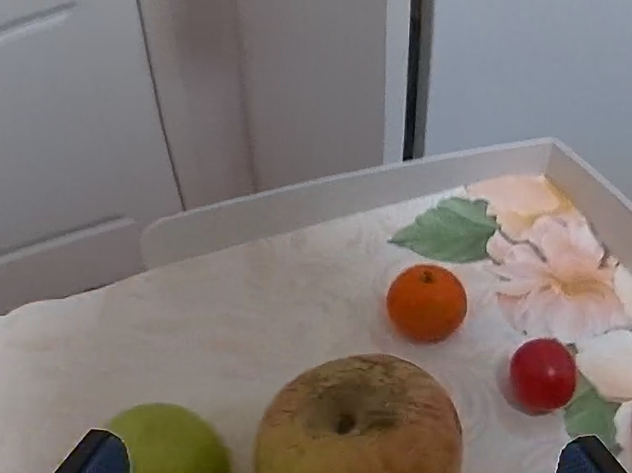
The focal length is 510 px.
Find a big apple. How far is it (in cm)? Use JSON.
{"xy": [358, 451], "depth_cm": 14.2}
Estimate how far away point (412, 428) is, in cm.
14.7
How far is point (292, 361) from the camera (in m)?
0.240
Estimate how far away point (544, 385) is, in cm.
20.5
